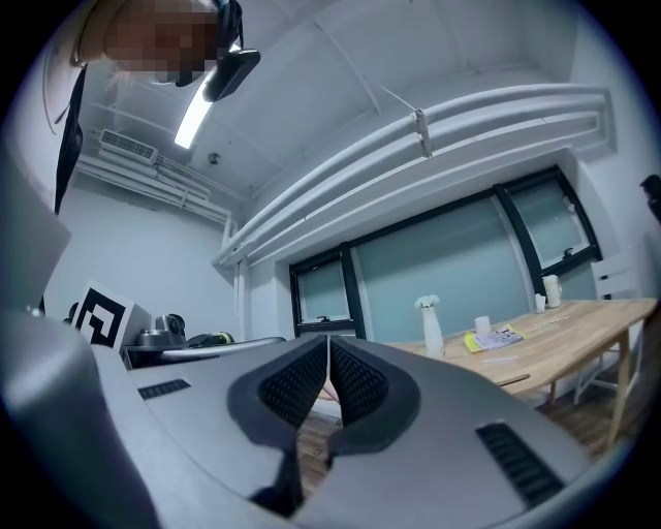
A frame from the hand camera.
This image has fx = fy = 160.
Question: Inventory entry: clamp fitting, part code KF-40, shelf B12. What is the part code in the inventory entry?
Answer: KF-40

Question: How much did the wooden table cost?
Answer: Can't tell from the photo.

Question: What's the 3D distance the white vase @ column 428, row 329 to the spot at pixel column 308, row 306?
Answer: ~1.51 m

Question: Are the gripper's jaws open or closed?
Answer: The gripper is slightly open, with a narrow gap between its jaws.

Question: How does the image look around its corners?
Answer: Dark, from the fisheye lens.

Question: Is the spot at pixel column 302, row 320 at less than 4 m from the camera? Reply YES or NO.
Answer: YES

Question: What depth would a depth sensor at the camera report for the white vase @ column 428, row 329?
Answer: ~0.71 m

